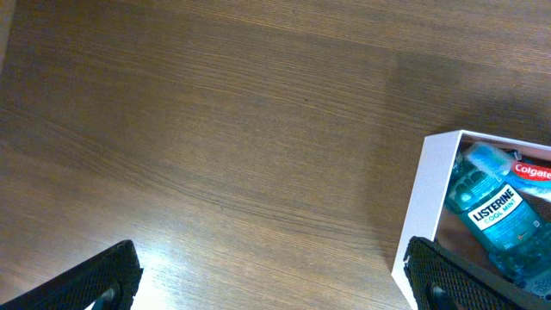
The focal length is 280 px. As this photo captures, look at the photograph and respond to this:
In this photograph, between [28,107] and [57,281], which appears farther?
[28,107]

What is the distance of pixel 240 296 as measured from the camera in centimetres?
40.1

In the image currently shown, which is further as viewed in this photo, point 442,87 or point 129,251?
point 442,87

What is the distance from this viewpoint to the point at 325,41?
38.9 centimetres

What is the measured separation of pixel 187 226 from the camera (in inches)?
16.35

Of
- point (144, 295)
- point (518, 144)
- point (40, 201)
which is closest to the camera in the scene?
point (518, 144)

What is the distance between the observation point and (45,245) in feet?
1.488

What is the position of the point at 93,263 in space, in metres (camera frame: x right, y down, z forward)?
(-0.050, 0.029, 0.075)

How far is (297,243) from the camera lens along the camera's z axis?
39.0 cm

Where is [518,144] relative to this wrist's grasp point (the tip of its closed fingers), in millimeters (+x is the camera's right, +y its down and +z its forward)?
(236, -45, 173)

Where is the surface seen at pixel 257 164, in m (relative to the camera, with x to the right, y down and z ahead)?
(-0.027, 0.013, 0.400)

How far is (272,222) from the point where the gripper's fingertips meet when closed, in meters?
0.307

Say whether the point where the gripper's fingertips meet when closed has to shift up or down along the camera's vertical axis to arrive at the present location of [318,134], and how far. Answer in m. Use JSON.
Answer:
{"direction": "up", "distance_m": 0.063}

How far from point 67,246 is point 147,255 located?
14.3 cm

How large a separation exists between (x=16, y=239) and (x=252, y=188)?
41.5cm

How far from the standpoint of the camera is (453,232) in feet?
1.169

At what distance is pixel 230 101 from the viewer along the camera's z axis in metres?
0.409

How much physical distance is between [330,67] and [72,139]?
42.1 centimetres

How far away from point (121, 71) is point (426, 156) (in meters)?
0.460

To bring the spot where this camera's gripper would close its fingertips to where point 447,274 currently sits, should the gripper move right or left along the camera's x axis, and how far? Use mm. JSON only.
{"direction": "right", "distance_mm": 47}

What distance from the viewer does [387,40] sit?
37.6cm

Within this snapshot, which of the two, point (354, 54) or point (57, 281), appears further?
point (354, 54)

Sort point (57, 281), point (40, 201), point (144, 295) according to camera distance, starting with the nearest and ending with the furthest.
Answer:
point (57, 281), point (144, 295), point (40, 201)

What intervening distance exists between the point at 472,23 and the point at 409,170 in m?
0.208

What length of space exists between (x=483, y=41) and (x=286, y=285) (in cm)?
41.7

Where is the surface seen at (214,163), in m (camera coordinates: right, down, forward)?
(-0.091, 0.011, 0.411)

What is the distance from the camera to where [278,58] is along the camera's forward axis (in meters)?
0.399
